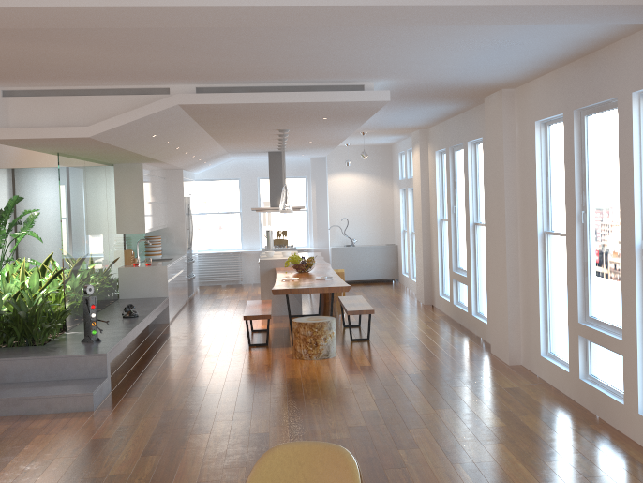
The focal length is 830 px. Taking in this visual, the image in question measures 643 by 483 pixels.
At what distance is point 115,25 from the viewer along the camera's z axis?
4357 millimetres

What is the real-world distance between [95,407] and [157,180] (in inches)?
262

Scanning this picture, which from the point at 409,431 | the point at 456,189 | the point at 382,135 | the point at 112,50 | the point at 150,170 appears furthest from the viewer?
the point at 382,135

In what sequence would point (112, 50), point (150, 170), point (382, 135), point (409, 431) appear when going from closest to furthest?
1. point (112, 50)
2. point (409, 431)
3. point (150, 170)
4. point (382, 135)

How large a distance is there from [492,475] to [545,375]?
2.55 m

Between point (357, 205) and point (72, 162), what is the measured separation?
7.92m

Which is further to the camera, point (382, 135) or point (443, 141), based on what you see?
point (382, 135)

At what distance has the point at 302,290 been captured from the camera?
9.33m

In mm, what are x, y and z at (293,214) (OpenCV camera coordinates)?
(-562, -562, 17185)

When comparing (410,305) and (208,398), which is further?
(410,305)

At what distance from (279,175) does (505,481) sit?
10.0 meters

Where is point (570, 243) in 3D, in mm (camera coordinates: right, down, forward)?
(2005, 16, 6584)

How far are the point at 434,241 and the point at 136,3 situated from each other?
894 centimetres

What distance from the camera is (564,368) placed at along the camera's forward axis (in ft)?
22.7

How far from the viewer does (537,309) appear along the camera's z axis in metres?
7.52

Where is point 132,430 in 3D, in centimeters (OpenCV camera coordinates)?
(-142, 142, 641)

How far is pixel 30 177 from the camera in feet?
40.7

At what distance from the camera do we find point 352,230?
54.5 feet

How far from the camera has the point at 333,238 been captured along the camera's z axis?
654 inches

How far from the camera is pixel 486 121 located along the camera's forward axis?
857cm

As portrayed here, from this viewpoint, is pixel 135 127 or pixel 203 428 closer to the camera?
pixel 203 428

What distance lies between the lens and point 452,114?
10450 mm

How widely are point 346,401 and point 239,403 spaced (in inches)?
35.4
